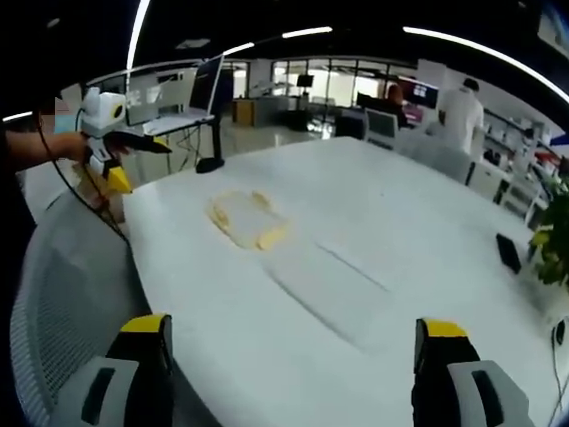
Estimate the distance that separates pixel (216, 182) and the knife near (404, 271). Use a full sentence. I can't tell, because I don't see any knife.
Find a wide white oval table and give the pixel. (381, 243)
